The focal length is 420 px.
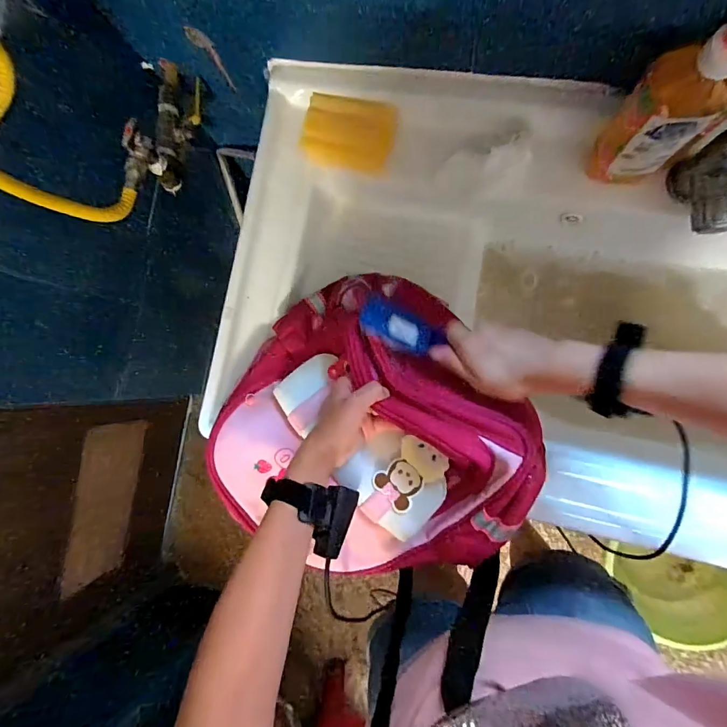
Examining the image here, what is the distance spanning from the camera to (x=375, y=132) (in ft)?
1.84

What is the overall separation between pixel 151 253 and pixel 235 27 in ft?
1.04

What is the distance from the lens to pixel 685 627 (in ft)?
3.82

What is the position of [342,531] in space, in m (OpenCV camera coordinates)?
(-0.021, 0.172, 0.435)

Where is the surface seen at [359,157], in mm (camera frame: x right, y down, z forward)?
(-5, -278, 573)

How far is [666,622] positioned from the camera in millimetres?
1191

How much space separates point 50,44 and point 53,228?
19.4 cm

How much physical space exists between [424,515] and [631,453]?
332 mm

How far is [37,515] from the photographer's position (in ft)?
2.57

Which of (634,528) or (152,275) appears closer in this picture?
(634,528)

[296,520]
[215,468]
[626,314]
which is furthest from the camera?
[626,314]

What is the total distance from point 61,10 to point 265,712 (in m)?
0.69

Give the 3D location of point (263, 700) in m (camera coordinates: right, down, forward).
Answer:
(-0.069, 0.234, 0.295)

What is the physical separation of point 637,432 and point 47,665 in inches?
42.37

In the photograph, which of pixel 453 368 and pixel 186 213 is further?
pixel 186 213

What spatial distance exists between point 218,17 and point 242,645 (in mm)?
666

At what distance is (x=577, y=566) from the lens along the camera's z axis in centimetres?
62.7

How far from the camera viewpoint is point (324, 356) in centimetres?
50.3

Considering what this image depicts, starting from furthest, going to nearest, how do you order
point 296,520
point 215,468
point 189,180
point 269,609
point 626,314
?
point 189,180, point 626,314, point 215,468, point 296,520, point 269,609

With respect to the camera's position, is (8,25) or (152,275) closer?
(8,25)

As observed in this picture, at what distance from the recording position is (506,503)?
16.10 inches

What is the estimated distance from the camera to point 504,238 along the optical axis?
0.62 m

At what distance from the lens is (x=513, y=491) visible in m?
0.41
